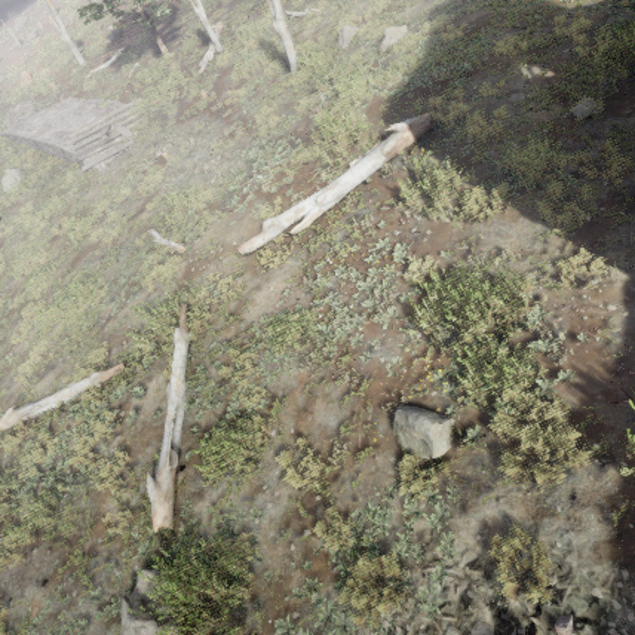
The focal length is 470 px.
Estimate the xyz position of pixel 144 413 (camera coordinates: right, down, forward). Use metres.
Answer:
(-3.78, 2.06, 10.52)

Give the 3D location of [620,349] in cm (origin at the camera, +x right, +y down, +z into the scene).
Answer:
(459, 46, 724)

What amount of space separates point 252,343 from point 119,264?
734 cm

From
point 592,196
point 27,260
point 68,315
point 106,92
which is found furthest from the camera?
point 106,92

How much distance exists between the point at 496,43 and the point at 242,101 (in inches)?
398

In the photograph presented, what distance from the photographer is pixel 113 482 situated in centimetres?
967

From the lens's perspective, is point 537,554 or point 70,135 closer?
point 537,554

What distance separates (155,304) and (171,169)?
768cm

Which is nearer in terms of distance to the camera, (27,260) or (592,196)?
(592,196)

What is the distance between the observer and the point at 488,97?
11.1 meters

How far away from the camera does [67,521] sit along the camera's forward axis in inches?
376

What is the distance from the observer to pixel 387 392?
335 inches

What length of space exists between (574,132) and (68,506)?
1289 cm

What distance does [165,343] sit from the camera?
1141 cm

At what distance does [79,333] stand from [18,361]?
274cm

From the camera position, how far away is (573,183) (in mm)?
9028

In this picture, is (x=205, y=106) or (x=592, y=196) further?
(x=205, y=106)

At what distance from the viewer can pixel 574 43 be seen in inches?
429

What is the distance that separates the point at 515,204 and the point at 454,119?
119 inches

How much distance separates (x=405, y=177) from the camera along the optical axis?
1099 centimetres

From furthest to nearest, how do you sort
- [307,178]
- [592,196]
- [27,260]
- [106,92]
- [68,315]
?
[106,92] > [27,260] > [68,315] > [307,178] > [592,196]

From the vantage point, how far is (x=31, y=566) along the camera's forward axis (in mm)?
9508

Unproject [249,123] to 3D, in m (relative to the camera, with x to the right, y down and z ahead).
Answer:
(-2.40, -6.92, 16.50)
